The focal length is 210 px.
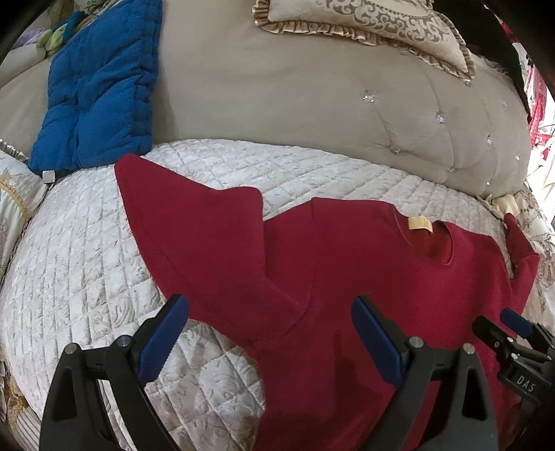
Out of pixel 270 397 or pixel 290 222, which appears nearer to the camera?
pixel 270 397

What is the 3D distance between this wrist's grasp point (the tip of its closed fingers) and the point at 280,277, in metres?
0.034

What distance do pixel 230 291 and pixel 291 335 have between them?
0.178 ft

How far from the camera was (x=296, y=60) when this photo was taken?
0.285m

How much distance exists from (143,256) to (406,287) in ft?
0.845

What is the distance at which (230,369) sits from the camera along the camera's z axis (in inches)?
5.48

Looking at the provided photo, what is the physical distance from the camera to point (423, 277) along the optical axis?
6.49 inches

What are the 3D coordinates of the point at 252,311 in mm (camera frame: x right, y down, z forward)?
(-11, 52, 141)

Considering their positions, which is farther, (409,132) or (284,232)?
(409,132)

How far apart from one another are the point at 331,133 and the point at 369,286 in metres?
0.313

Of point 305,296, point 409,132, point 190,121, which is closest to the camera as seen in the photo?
point 305,296

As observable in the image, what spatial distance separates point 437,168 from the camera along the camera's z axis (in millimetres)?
335

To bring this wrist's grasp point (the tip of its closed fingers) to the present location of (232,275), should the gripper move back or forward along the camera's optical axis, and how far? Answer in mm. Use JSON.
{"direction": "forward", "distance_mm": 23}

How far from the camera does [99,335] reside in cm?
14.0

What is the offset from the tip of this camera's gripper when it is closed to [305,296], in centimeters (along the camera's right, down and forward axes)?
(2.8, 1.0, 2.1)

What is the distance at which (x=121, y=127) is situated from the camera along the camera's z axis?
0.304 m

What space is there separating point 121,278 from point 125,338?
0.507 feet

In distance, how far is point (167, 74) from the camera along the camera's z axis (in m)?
0.328

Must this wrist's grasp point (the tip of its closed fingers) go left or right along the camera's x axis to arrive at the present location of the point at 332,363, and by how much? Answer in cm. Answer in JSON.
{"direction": "right", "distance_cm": 4.6}

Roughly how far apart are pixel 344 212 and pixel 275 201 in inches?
3.48

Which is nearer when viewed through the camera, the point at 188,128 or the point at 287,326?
the point at 287,326

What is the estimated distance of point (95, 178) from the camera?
0.316m

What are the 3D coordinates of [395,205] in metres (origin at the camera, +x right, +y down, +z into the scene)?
(0.190, -0.047, 0.275)

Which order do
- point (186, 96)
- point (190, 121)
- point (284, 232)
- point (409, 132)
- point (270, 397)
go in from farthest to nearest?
point (190, 121)
point (186, 96)
point (409, 132)
point (284, 232)
point (270, 397)

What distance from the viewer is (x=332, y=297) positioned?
15.3 centimetres

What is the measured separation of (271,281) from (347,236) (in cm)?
9.6

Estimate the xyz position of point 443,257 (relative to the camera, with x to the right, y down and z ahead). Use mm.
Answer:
(216, 26, 194)
